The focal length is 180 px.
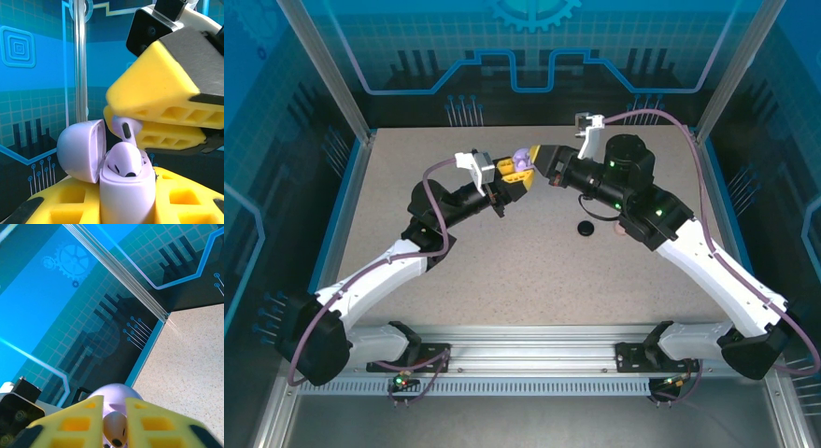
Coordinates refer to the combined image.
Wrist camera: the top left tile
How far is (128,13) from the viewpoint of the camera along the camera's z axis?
0.695m

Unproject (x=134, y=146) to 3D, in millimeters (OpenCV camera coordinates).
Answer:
(8, 13, 67)

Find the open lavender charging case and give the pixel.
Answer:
(127, 191)

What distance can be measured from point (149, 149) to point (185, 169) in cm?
66.8

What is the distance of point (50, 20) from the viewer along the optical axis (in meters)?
0.685

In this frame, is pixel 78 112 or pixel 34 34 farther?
pixel 78 112

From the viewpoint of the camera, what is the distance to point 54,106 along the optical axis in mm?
745

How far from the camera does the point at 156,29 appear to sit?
0.485 feet

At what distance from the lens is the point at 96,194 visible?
0.226 ft

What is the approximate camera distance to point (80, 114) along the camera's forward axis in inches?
33.86

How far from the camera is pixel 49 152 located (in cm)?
74.3

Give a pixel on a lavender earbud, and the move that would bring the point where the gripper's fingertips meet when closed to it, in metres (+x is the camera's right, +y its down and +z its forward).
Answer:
(126, 130), offset (-0.001, -0.026, -0.009)

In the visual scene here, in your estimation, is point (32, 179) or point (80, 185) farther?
point (32, 179)

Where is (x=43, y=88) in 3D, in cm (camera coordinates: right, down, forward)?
(-25.3, -8.7, 68.8)

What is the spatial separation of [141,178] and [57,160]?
0.784 meters

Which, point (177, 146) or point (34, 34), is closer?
point (177, 146)

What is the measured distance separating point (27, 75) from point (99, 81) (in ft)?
0.966

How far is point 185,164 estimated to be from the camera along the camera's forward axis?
0.688 meters

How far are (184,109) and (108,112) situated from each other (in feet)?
0.124
